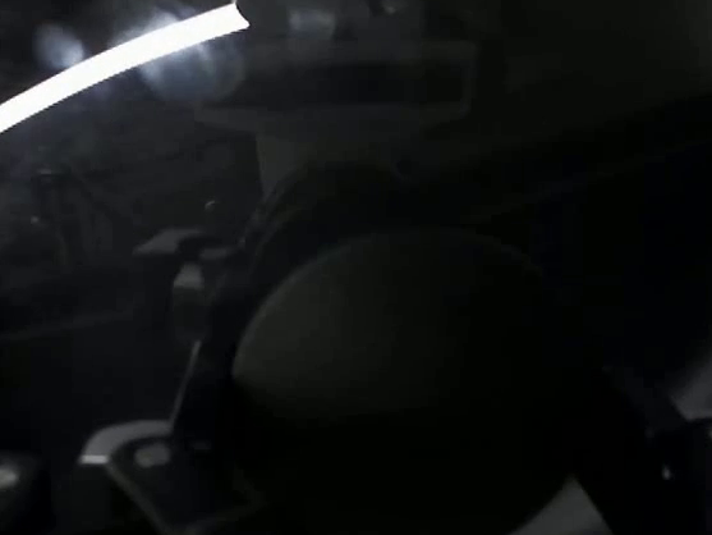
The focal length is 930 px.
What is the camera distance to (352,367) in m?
0.144

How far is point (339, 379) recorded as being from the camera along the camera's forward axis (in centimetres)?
14.4

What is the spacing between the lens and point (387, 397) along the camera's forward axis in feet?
0.475

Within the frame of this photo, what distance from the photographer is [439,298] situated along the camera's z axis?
0.477 feet

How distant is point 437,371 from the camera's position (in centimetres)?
14.5

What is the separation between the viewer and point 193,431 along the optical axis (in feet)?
0.415

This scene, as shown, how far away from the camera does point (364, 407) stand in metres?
0.145
